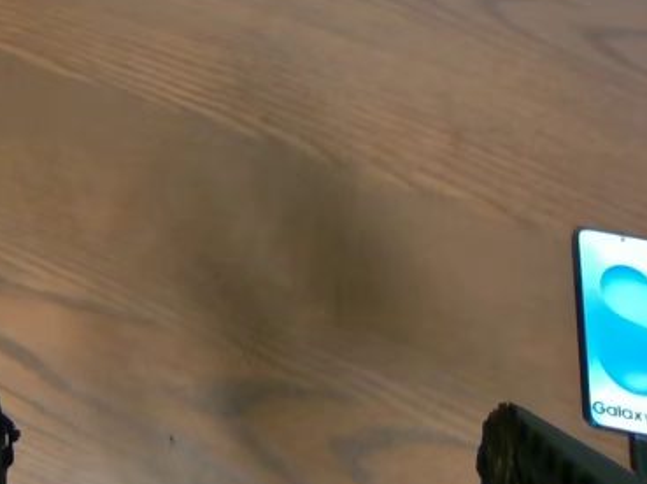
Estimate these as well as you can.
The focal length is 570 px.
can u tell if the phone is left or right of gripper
Right, judging by the image.
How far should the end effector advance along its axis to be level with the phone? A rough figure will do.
Approx. 248 millimeters.
